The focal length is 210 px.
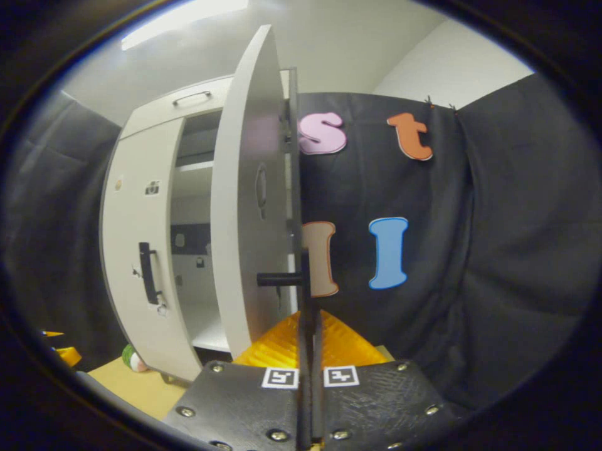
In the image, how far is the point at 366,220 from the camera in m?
0.654

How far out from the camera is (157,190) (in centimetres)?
30.6

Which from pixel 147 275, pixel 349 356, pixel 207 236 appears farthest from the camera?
pixel 207 236

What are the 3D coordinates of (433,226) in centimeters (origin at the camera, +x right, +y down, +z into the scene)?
(50.2, 0.1, 64.7)

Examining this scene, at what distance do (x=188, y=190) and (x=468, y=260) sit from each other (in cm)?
108.3

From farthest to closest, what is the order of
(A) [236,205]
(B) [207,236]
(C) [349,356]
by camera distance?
(B) [207,236], (A) [236,205], (C) [349,356]

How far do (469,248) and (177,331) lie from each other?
1016mm

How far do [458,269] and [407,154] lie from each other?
576 millimetres

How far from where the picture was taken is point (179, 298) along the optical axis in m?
0.626

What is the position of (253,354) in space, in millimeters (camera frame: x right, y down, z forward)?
(-25, 72, 78)

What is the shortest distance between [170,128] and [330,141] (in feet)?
1.726

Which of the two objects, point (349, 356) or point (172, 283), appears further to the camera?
point (172, 283)

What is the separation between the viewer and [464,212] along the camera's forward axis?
61.8 centimetres

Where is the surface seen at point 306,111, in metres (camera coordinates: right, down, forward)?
(0.019, -0.508, 0.672)

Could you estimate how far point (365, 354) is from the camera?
7.5 centimetres

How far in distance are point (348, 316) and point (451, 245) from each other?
518mm

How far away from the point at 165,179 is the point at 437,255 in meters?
0.887

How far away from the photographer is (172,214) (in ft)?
2.039

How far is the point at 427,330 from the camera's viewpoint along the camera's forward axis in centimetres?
67.4

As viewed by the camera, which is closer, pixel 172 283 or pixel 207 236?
pixel 172 283

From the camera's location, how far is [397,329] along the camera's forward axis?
683 mm

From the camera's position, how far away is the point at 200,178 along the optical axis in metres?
0.421
